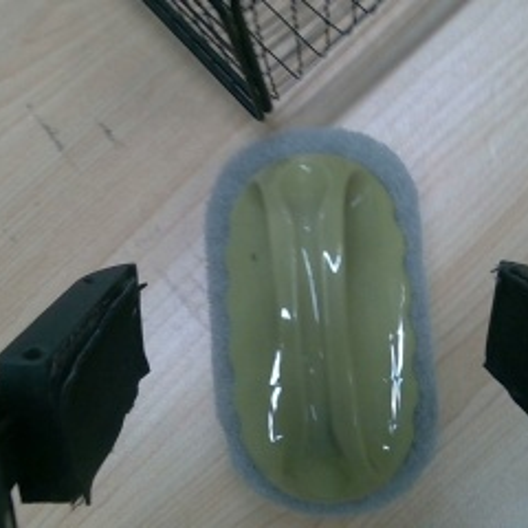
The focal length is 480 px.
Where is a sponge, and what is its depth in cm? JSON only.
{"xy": [324, 372], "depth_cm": 15.2}
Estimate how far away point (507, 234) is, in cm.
18.5
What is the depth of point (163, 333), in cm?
20.1
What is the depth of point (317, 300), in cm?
15.3
